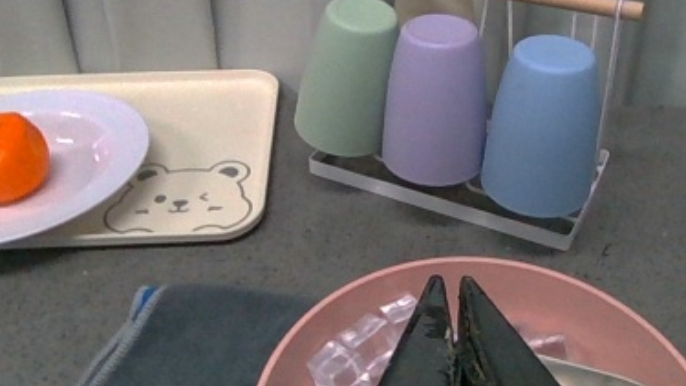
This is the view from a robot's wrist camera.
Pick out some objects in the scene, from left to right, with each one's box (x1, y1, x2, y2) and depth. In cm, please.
- clear plastic ice cube: [338, 315, 399, 360]; 36.9 cm
- purple cup: [382, 13, 488, 187]; 50.1 cm
- blue cup: [481, 35, 602, 218]; 47.2 cm
- clear plastic ice cube: [525, 333, 571, 360]; 36.7 cm

